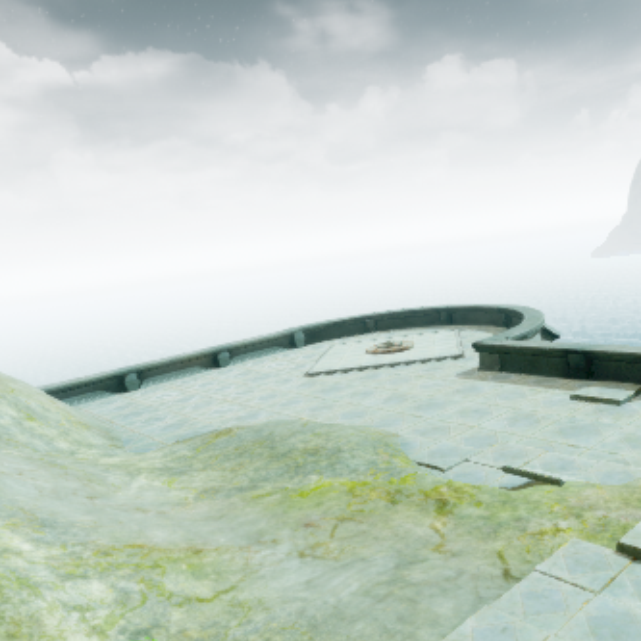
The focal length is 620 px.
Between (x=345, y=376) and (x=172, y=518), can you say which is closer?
(x=172, y=518)

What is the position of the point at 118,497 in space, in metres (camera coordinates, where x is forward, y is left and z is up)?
(10.89, 3.14, -2.89)

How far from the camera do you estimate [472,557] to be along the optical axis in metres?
7.35

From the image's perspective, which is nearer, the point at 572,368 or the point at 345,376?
the point at 572,368

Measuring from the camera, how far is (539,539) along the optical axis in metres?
7.38

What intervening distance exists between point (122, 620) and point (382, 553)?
2969mm

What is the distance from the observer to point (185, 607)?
7337 mm

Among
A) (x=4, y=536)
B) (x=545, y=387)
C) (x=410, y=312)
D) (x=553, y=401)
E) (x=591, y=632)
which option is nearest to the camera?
(x=591, y=632)

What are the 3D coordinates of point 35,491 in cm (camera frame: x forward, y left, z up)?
(1006, 404, -252)

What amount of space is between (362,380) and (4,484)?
12.0m

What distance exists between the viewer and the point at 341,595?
7.15m

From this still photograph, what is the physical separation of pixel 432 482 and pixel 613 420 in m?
5.15

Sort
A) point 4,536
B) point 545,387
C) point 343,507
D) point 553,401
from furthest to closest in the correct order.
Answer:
1. point 545,387
2. point 553,401
3. point 343,507
4. point 4,536

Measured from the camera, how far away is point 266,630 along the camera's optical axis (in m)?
6.79

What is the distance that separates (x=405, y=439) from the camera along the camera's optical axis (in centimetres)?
1335

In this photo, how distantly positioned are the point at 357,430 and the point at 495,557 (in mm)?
6445

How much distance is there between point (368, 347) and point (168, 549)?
17.6 meters

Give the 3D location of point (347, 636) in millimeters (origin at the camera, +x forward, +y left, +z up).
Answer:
(6386, -332, -3195)

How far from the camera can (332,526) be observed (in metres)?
8.99

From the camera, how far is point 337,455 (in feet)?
39.4

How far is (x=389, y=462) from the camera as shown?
11.3m

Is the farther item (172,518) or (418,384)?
(418,384)

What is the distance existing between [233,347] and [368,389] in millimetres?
9729
